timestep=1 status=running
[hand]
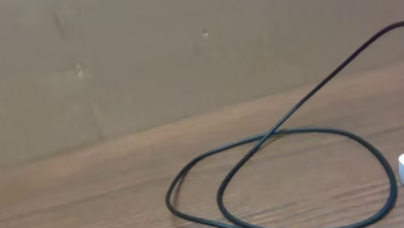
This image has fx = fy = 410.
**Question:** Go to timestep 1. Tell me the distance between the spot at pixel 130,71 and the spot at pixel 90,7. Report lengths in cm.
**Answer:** 10.6 centimetres.

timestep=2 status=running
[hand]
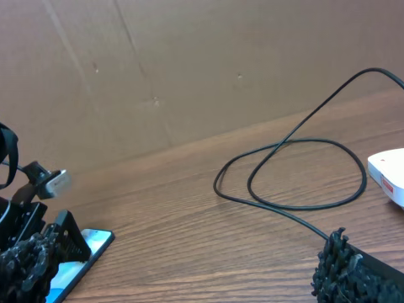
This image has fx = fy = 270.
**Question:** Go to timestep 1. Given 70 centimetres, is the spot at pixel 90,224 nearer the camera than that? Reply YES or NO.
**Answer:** YES.

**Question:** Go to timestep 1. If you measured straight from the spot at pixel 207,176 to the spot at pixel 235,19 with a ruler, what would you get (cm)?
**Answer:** 23.0 centimetres.

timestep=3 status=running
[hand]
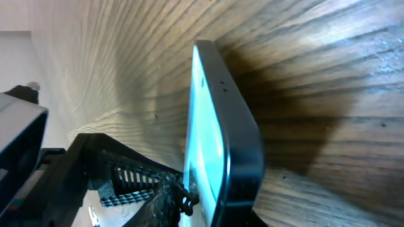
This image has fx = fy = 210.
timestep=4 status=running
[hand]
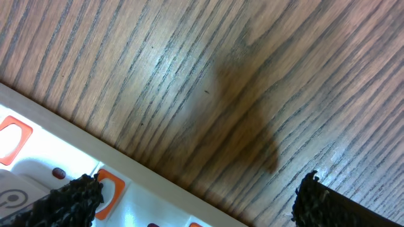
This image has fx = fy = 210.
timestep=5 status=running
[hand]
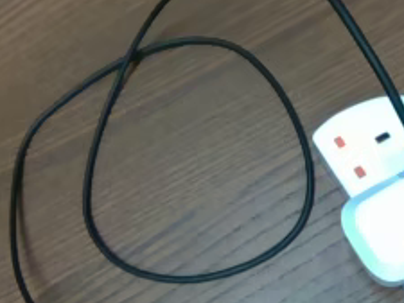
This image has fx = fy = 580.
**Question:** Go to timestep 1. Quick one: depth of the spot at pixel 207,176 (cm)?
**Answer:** 47.1 centimetres.

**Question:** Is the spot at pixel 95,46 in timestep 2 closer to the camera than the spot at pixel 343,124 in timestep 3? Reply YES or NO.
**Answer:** NO.

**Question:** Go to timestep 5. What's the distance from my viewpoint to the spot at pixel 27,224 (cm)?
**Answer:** 42.0 centimetres.

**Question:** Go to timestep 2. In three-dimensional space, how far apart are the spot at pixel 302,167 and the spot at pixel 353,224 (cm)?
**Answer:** 12.9 centimetres.

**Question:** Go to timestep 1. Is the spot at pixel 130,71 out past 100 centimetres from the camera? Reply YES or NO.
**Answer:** NO.

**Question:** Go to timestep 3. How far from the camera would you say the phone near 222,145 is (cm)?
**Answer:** 5.0 centimetres.

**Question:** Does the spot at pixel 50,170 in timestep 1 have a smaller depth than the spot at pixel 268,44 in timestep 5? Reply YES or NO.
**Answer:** NO.

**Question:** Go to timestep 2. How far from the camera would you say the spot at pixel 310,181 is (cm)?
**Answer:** 39.0 centimetres.

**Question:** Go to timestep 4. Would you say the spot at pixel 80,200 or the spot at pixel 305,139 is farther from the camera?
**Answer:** The spot at pixel 305,139.

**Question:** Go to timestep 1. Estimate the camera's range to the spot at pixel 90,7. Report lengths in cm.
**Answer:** 56.6 centimetres.

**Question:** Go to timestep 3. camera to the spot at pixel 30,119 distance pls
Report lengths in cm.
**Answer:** 8.6 centimetres.

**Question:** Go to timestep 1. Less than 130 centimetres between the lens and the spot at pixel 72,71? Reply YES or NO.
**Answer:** YES.

